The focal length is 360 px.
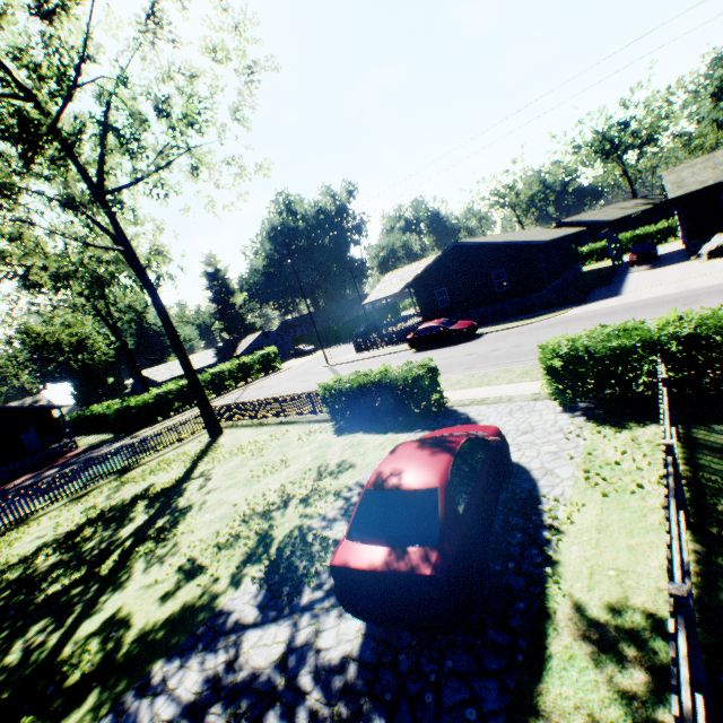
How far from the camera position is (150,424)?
3528 centimetres

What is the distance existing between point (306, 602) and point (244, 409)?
16.6 m

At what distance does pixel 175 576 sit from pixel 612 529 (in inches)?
336

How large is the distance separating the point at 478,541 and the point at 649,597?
6.33 ft

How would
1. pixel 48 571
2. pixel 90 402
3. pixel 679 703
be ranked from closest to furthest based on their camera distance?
pixel 679 703 → pixel 48 571 → pixel 90 402

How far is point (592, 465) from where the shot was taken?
6.91 m

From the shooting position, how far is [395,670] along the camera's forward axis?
438 centimetres

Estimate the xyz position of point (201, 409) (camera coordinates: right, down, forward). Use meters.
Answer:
(-8.96, 2.69, 20.27)

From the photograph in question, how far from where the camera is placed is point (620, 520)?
215 inches

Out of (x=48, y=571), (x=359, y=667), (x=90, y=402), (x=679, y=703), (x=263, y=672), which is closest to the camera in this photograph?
(x=679, y=703)

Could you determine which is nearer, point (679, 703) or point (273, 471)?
point (679, 703)

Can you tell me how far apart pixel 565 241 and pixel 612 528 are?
38.4 m

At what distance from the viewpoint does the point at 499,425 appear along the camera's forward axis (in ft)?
32.6

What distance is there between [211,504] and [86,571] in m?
3.33

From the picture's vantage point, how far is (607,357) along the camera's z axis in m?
8.56

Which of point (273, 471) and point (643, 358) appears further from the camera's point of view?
point (273, 471)

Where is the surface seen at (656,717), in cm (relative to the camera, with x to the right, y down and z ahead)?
(263, 317, 321)

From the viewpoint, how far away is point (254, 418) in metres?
20.9

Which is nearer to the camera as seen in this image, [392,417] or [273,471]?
[273,471]

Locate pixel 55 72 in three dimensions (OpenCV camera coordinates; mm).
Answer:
(-9516, -8989, 11258)

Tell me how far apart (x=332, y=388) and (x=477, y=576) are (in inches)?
411

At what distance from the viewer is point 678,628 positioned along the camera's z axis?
9.30ft

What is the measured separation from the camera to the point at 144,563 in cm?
903
